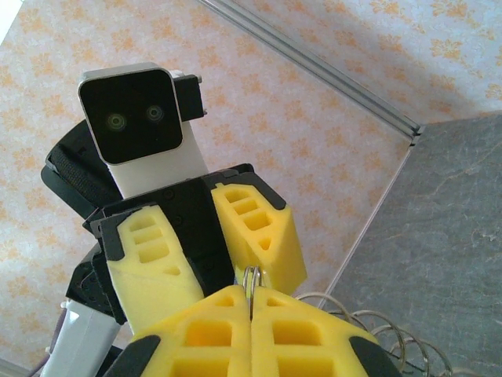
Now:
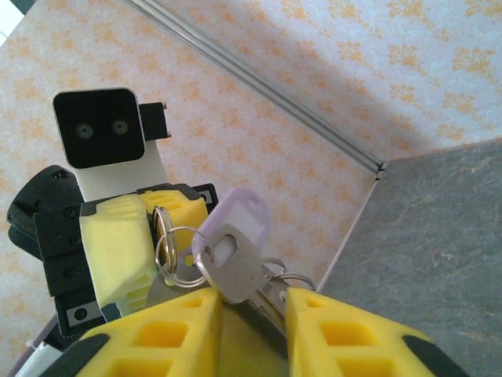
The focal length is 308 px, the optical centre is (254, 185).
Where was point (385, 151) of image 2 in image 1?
[422, 114]
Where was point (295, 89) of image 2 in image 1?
[321, 49]
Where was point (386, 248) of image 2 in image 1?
[419, 223]
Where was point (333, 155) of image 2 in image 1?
[364, 119]
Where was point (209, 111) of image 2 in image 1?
[228, 78]
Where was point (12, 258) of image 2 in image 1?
[50, 232]
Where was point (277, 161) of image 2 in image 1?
[302, 128]
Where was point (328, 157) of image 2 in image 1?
[357, 122]
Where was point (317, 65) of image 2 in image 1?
[345, 21]
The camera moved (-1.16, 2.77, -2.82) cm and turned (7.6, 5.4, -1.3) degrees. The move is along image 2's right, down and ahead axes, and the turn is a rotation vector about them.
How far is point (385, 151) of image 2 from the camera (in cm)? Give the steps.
In image 1: (422, 114)
Lens distortion: small
Without the rotation = (422, 114) rotated by (-7.6, -5.4, 1.3) degrees = (384, 161)
Disparity in y = 161 - 151 = 10 px
Pixels from centre = 161 - 185 = -24 px
Depth = (focal length * move down - pixels from centre * move ahead) / disparity = (308 * 2.77 - (-24) * (-2.82)) / 10 = (853.16 - 67.68) / 10 = 785.48 / 10 = 78.5 cm
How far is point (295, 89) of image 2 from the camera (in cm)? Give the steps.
In image 1: (321, 49)
Lens distortion: small
Without the rotation = (321, 49) rotated by (-7.6, -5.4, 1.3) degrees = (291, 98)
Disparity in y = 98 - 89 = 9 px, too small to triangulate
Depth by eye ~ 76.8 cm
